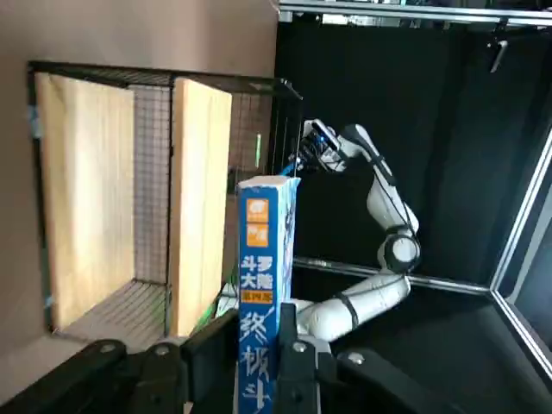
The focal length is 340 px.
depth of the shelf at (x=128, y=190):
0.49m
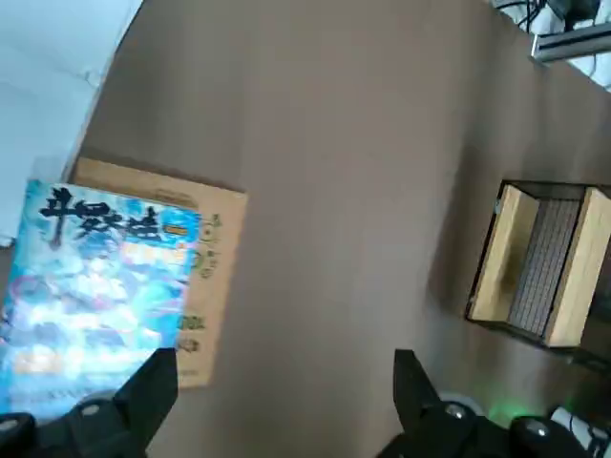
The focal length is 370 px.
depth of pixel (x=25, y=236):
0.30m
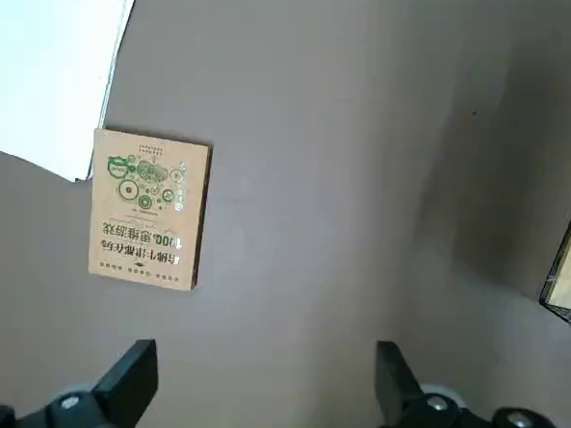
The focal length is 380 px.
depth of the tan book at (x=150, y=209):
0.57m
